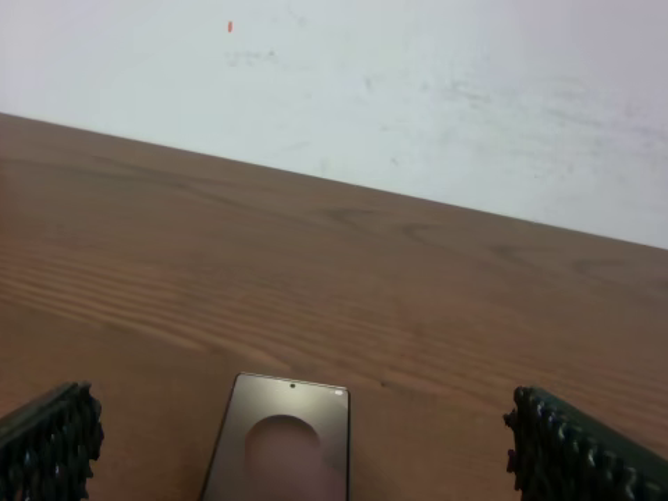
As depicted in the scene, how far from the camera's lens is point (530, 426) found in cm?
9.1

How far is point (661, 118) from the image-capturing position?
55.0 cm

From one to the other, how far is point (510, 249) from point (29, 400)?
1.578 feet

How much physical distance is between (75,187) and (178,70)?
0.187 m

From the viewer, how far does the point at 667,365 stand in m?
0.404

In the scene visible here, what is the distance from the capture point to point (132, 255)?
391 mm

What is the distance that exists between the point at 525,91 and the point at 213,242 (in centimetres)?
39.6

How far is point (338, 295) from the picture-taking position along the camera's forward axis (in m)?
0.399

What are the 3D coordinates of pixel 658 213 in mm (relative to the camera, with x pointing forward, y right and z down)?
(608, 427, -49)

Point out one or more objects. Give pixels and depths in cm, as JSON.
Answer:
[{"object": "white wall", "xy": [423, 84], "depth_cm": 53.1}]

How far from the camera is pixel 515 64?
1.701 feet

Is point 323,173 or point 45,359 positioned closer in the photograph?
point 45,359

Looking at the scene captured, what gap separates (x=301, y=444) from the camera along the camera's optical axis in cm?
26.9

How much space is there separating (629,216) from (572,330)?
0.933 ft

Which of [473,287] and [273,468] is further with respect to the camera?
[473,287]

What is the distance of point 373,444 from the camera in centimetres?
27.9

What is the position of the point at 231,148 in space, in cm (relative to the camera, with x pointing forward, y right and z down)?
(58.4, -13.4, -13.3)
